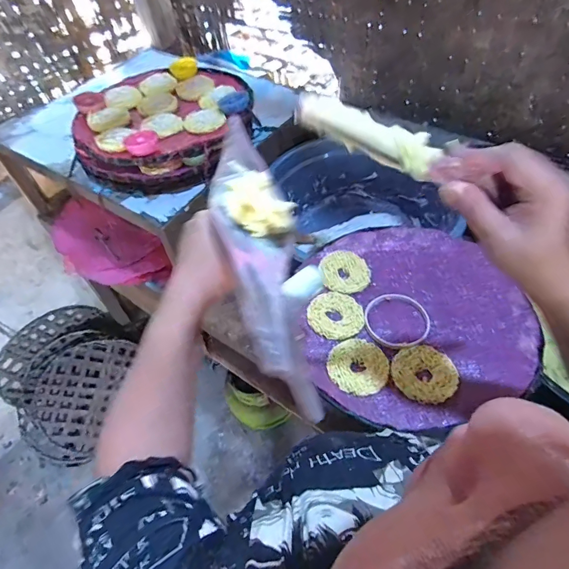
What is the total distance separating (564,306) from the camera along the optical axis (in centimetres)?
28.9

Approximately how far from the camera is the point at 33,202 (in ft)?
3.48

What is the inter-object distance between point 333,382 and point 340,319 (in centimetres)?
10.1

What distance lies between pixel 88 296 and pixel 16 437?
623mm

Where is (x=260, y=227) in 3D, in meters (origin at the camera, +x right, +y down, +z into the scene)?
(-0.018, -0.043, 0.293)

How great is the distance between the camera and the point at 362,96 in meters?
1.11

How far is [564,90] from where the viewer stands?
2.672 feet

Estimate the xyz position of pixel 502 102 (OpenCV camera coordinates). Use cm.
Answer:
(50.6, -42.3, 89.7)

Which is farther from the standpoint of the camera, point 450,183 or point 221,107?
point 221,107

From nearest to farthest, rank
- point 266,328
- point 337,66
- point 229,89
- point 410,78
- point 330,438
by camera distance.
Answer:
point 266,328, point 330,438, point 229,89, point 410,78, point 337,66

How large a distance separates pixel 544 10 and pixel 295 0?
0.60 meters

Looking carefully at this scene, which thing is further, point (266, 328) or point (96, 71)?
point (96, 71)

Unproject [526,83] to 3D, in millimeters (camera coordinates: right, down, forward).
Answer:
(528, -438, 844)

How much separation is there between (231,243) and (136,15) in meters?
1.41

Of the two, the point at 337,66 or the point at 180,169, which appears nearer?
the point at 180,169

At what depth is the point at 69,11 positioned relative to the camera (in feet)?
3.77

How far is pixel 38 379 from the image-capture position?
4.447ft

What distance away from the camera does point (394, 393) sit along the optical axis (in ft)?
1.60

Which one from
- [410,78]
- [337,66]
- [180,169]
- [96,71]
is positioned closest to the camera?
[180,169]

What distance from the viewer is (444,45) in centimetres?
88.7

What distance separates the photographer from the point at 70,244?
1011mm

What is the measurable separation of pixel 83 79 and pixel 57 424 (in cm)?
116.9

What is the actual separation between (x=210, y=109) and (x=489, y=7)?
1.993ft
